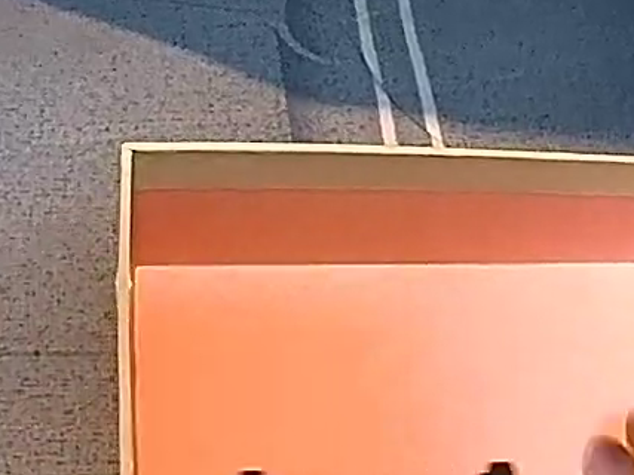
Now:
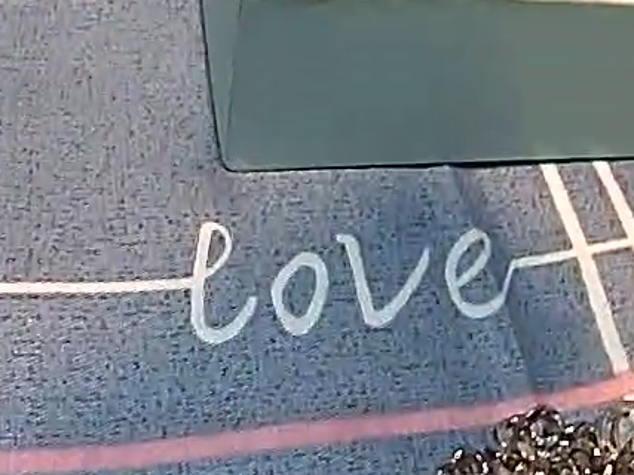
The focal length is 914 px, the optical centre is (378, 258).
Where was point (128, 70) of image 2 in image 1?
out of view
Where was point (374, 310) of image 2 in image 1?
out of view
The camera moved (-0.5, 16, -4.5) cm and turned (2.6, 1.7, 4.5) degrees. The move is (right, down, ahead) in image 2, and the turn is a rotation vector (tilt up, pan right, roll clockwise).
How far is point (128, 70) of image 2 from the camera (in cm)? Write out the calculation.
In image 1: out of view, so can't triangulate
Depth ≈ 19.1 cm
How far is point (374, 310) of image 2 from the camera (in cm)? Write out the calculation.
In image 1: out of view, so can't triangulate
Depth ≈ 17.1 cm
